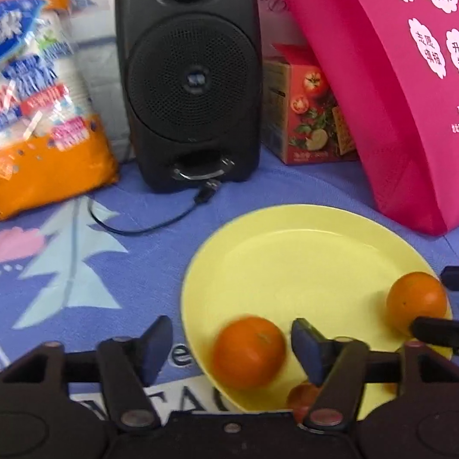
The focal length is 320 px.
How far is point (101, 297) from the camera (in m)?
0.21
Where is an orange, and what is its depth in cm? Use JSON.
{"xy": [248, 352], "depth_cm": 15.0}
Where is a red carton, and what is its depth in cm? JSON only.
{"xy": [309, 109], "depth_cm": 30.4}
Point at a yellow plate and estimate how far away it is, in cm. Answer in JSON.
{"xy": [305, 255], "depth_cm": 24.3}
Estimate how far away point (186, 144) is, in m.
0.28
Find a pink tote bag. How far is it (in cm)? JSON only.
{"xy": [421, 91], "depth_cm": 22.0}
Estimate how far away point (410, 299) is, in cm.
17.4
